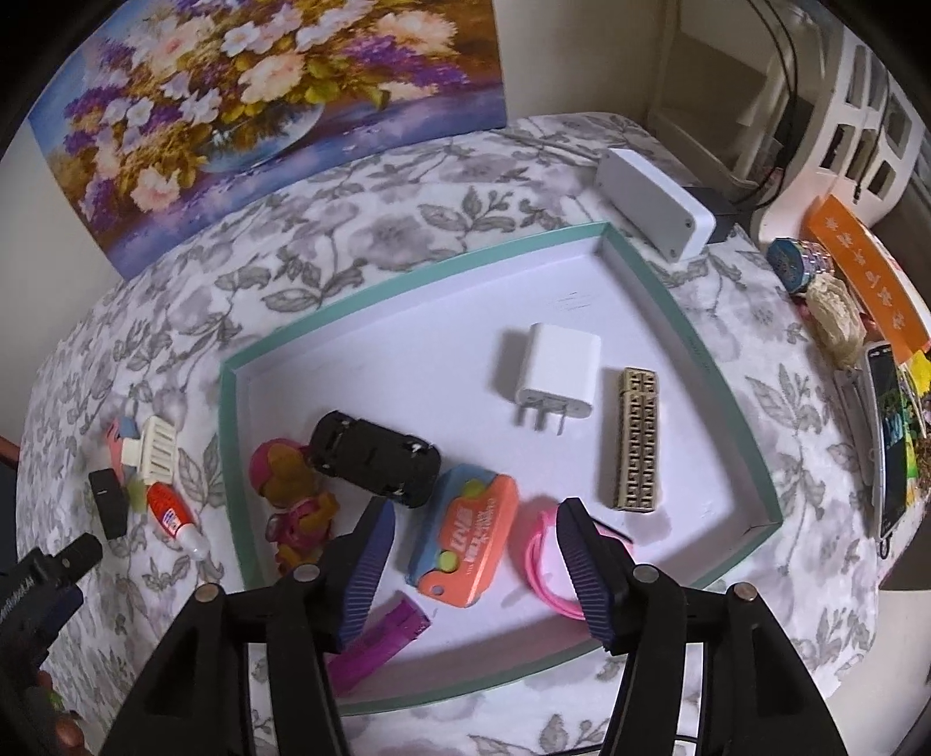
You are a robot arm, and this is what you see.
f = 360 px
Planning a pinch grasp: is the white plug adapter at (557, 379) narrower than the 8.9 cm finger gap? Answer yes or no. Answer: Yes.
6 cm of clearance, enough for the black toy car at (395, 466)? Answer yes or no. Answer: Yes.
